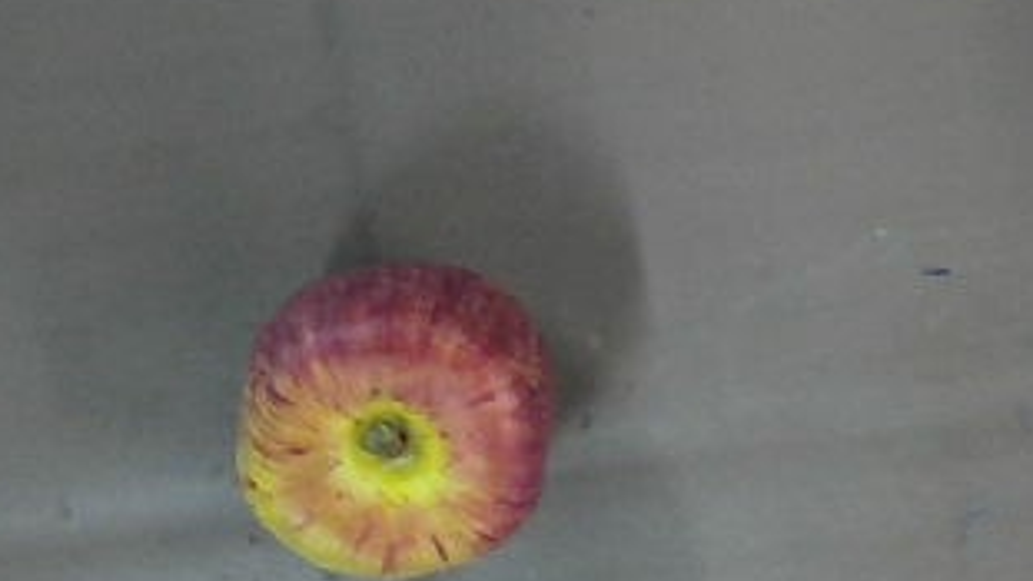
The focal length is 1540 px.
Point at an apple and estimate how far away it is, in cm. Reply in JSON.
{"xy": [400, 380], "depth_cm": 31.5}
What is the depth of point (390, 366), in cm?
31.5
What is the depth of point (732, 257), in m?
0.371
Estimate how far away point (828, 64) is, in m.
0.366
